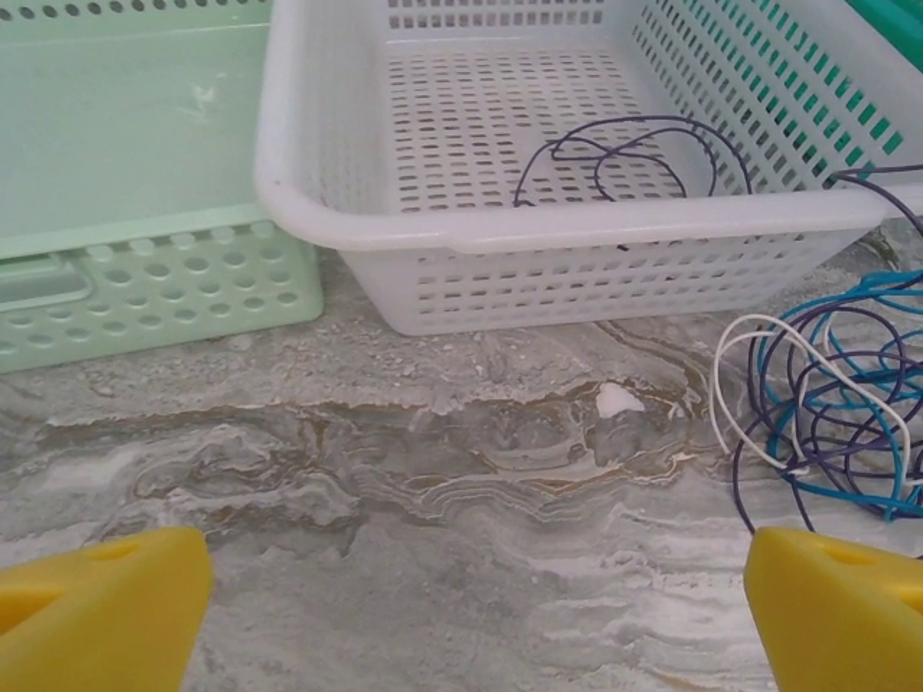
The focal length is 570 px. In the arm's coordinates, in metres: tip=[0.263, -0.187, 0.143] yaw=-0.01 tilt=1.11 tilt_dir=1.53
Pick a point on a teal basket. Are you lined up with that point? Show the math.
Teal basket: pixel (139, 244)
Spot straight below the gripper: (456, 675)
Offset right in the picture: about -0.118 m
Offset up in the picture: about 0.122 m
Picture right, in the arm's axes = (cos(yaw), sin(yaw)) = (cos(-0.01), sin(-0.01)) = (1.000, -0.010)
Picture up, in the arm's axes = (-sin(yaw), cos(yaw)) = (0.010, 1.000)
Move = offset right * picture right + offset up * picture up = -0.118 * (1.000, -0.010) + 0.122 * (0.010, 1.000) = (-0.117, 0.123) m
Target = tip + move = (0.263, -0.187) + (-0.117, 0.123) = (0.146, -0.064) m
Distance to move = sqrt((-0.117)^2 + 0.123^2) = 0.170 m
Lined up (within 0.02 m)? 0.170 >= 0.02, so no
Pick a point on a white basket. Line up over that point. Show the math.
White basket: pixel (408, 108)
Spot straight below the gripper: (456, 675)
Offset right in the picture: about -0.039 m
Offset up in the picture: about 0.329 m
Picture right, in the arm's axes = (cos(yaw), sin(yaw)) = (cos(-0.01), sin(-0.01)) = (1.000, -0.010)
Picture up, in the arm's axes = (-sin(yaw), cos(yaw)) = (0.010, 1.000)
Move = offset right * picture right + offset up * picture up = -0.039 * (1.000, -0.010) + 0.329 * (0.010, 1.000) = (-0.036, 0.329) m
Target = tip + move = (0.263, -0.187) + (-0.036, 0.329) = (0.227, 0.142) m
Distance to move = sqrt((-0.036)^2 + 0.329^2) = 0.331 m
Already lined up (within 0.02 m)? 0.331 >= 0.02, so no
